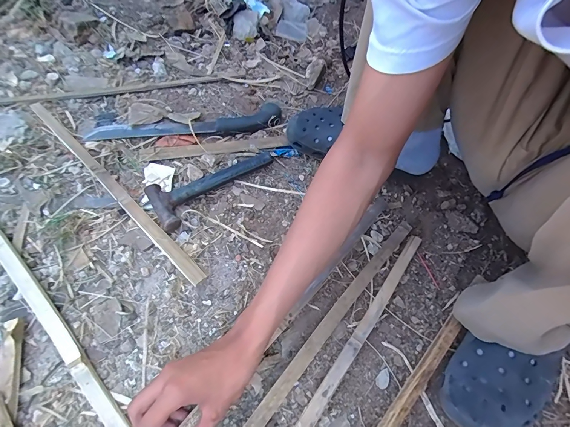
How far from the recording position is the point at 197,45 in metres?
0.77

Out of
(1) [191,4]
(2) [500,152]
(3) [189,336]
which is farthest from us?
(1) [191,4]

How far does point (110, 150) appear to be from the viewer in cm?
57.4

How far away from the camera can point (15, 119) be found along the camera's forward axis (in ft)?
1.89

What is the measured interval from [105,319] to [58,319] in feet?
0.18

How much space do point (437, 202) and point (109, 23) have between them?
0.88 meters

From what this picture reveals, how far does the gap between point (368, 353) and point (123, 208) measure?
0.45m

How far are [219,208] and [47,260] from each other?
27.1 centimetres

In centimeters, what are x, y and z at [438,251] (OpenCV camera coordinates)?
(26.9, 6.7, 52.6)

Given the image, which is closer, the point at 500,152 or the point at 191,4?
the point at 500,152

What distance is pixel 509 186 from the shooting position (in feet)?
1.27

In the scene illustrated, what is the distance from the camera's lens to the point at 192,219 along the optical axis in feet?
1.68

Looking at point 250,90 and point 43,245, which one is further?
point 250,90

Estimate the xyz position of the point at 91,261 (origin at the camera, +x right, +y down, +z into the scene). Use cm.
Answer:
(-30.3, 7.5, 47.0)

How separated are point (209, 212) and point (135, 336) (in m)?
0.22

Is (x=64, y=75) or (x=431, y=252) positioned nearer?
(x=431, y=252)

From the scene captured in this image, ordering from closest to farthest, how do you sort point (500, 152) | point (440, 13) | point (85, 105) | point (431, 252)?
1. point (440, 13)
2. point (500, 152)
3. point (431, 252)
4. point (85, 105)

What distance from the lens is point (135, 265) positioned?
477 millimetres

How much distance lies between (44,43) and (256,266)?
28.28 inches

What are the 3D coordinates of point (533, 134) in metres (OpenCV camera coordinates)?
(0.285, -0.090, 0.344)

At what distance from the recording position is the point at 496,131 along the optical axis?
1.202ft

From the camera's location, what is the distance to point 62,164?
1.793 ft

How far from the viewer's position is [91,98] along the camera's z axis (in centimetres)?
63.7
